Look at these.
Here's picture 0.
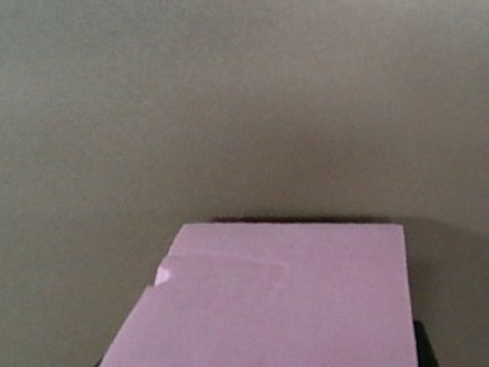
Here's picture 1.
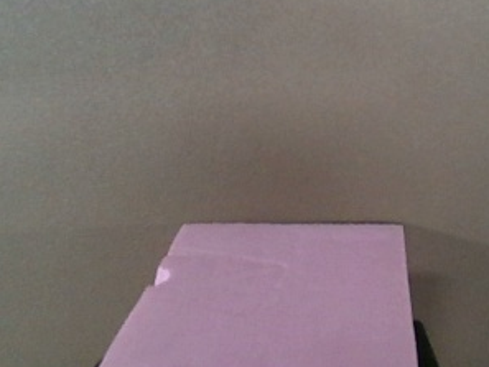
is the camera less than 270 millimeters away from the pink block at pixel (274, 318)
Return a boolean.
True
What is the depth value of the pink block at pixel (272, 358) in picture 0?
119 millimeters.
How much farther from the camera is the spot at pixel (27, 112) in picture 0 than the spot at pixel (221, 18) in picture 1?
27 millimeters.
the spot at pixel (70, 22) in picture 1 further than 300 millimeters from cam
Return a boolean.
False
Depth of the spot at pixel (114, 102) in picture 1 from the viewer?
163 millimeters.
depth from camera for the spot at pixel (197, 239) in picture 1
163 millimeters.
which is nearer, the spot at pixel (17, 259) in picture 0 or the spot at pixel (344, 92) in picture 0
The spot at pixel (344, 92) in picture 0.
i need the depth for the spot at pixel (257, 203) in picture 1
168 millimeters.
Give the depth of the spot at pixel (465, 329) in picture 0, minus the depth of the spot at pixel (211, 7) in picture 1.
34 millimeters.
